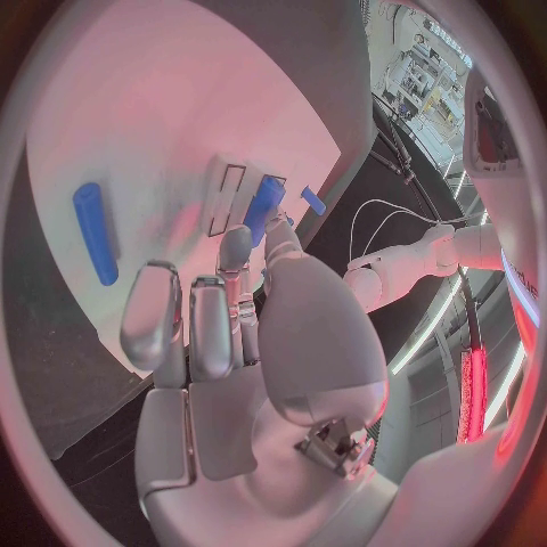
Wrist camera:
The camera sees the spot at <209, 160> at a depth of 0.09 m.
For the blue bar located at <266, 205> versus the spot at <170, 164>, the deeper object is the blue bar located at <266, 205>.
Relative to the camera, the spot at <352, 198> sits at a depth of 0.61 m.
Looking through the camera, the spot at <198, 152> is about 0.08 m away.
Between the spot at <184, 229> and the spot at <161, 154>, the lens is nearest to the spot at <161, 154>.
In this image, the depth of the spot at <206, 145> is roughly 0.08 m.
